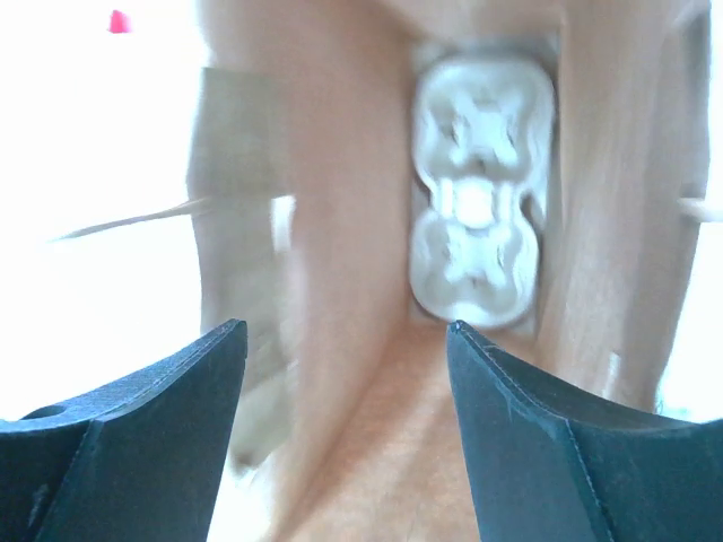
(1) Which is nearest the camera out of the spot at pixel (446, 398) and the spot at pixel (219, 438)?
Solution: the spot at pixel (219, 438)
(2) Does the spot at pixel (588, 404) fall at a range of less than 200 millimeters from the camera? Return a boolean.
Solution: true
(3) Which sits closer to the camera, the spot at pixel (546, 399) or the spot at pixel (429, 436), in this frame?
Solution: the spot at pixel (546, 399)
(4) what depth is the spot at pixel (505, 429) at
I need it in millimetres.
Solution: ~91 millimeters
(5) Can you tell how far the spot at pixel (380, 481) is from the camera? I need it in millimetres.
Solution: ~257 millimeters
